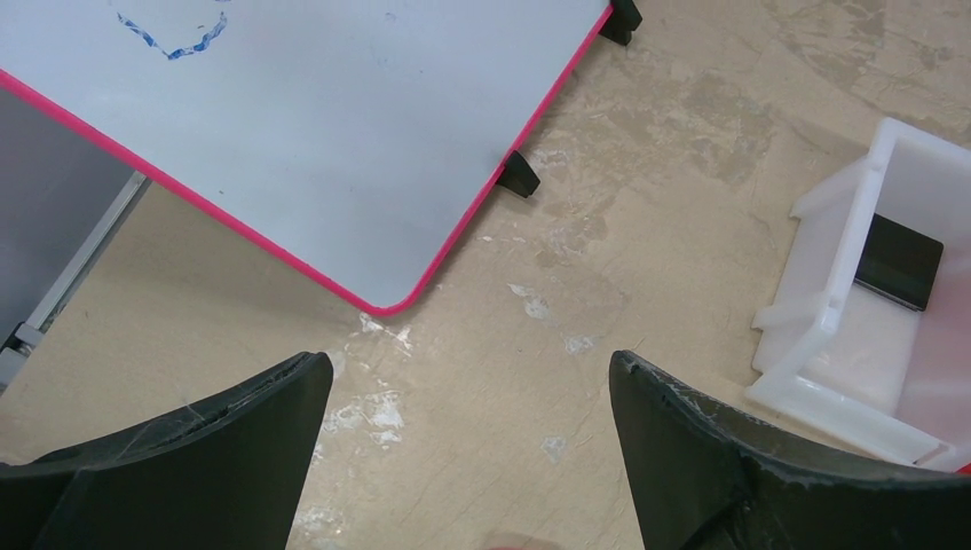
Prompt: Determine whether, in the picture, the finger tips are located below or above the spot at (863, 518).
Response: In the picture, the finger tips are above the spot at (863, 518).

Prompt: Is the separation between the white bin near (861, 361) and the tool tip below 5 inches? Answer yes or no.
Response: No.

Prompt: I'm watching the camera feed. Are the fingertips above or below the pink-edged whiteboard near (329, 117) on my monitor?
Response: The fingertips appear below the pink-edged whiteboard near (329, 117) in the picture.

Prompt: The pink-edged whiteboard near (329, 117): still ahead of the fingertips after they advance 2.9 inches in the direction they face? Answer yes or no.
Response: Yes.

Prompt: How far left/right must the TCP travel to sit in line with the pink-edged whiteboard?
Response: Close to 3.1 inches left.

